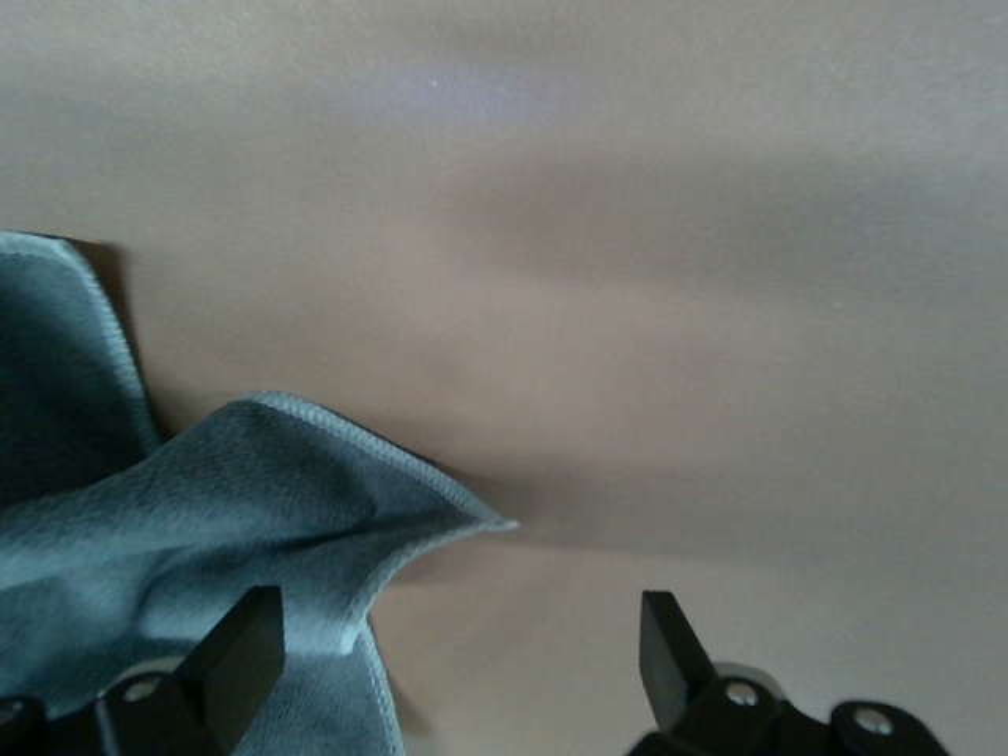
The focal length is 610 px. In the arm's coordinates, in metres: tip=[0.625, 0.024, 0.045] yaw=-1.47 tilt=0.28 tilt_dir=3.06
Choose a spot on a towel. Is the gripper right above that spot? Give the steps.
Towel: at (205, 522)
Where the gripper would land: (479, 516)
Gap right in the picture ≈ -0.075 m
Gap up in the picture ≈ 0.016 m
Picture right, in the arm's axes = (cos(yaw), sin(yaw)) = (cos(-1.47), sin(-1.47)) = (0.101, -0.995)
Picture up, in the arm's axes = (-sin(yaw), cos(yaw)) = (0.995, 0.101)
Move = gap right * picture right + gap up * picture up = -0.075 * (0.101, -0.995) + 0.016 * (0.995, 0.101) = (0.008, 0.076) m
New position = tip + move = (0.625, 0.024) + (0.008, 0.076) = (0.633, 0.100) m
Length of the move = sqrt(0.008^2 + 0.076^2) = 0.076 m
Lined up (within 0.02 m)? 0.076 >= 0.02, so no
